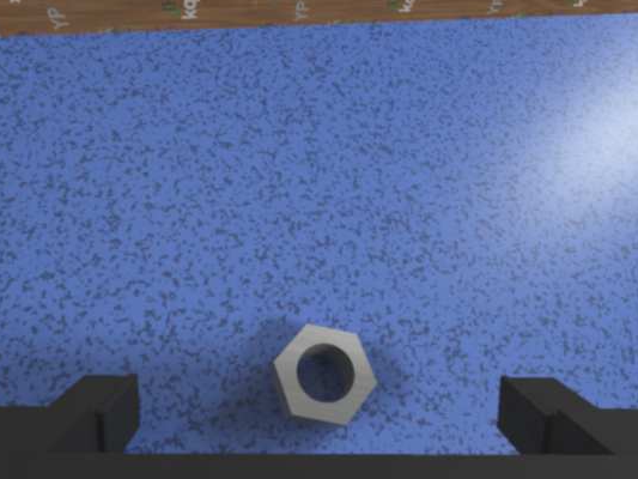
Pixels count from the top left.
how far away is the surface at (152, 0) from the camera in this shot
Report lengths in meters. Around 0.549 m.
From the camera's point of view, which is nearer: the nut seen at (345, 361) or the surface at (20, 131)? The nut seen at (345, 361).
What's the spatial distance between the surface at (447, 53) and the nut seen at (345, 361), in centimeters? Around 20.4 cm.
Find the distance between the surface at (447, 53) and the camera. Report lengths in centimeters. Around 28.0 cm.
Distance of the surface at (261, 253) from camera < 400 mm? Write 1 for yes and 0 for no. 1
